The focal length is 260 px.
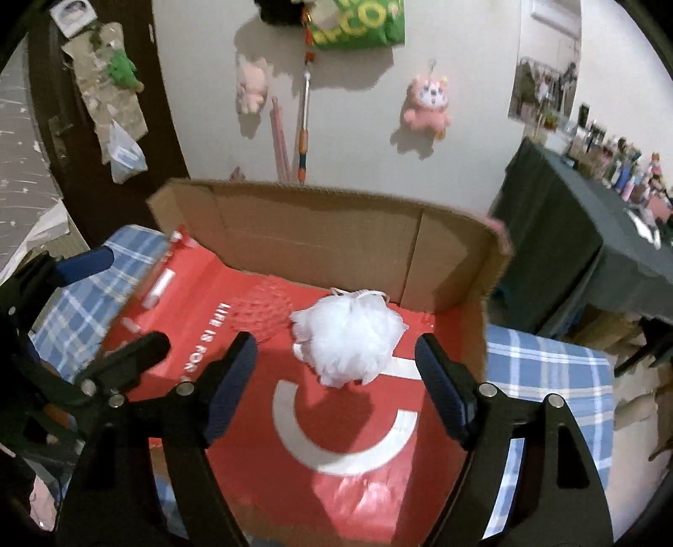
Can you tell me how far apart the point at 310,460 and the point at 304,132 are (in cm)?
103.5

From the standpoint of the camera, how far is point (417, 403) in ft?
0.712

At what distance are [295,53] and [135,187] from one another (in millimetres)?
1079

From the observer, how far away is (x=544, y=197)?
606 mm

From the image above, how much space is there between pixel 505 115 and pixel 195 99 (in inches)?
59.42

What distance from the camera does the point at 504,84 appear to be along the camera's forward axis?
0.635 meters

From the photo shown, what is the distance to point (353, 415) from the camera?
0.213m

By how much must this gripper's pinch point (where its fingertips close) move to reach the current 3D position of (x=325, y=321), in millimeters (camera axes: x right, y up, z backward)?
(-8, -7, -79)

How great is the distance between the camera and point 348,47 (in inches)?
25.61

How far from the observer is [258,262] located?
0.314 m

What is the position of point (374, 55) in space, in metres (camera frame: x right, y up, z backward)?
(0.154, 0.816, -0.738)

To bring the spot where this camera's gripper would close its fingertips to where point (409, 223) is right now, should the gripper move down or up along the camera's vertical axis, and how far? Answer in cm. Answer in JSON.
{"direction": "up", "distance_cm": 7.5}

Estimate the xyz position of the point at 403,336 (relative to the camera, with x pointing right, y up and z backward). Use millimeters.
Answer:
(74, -73, -266)

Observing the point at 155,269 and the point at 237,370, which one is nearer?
the point at 237,370

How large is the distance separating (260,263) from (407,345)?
0.197 m

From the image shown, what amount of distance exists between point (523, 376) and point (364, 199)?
262 mm

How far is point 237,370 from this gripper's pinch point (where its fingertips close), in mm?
54

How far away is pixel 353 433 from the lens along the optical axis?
0.201 m

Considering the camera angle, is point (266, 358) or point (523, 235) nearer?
point (266, 358)

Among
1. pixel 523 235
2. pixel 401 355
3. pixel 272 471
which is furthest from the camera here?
pixel 523 235

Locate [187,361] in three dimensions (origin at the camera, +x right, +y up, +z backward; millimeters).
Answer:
(-166, -105, -247)

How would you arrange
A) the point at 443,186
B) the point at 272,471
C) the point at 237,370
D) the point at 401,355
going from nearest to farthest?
the point at 237,370, the point at 272,471, the point at 401,355, the point at 443,186

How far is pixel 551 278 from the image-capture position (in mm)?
528

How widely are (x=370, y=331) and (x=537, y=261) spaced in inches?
28.94

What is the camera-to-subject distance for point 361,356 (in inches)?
8.01

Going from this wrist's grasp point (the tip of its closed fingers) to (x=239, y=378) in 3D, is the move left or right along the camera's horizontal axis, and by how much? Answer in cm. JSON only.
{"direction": "left", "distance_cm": 3.9}

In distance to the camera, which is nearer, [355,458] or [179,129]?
[355,458]
